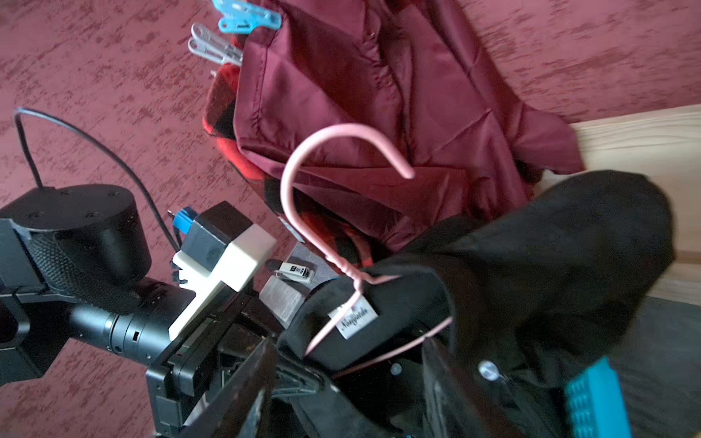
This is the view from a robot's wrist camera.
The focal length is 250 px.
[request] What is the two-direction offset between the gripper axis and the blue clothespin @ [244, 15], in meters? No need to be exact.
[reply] Left 0.09 meters, up 0.14 meters
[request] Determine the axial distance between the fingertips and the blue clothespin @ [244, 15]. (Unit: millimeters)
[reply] 210 millimeters
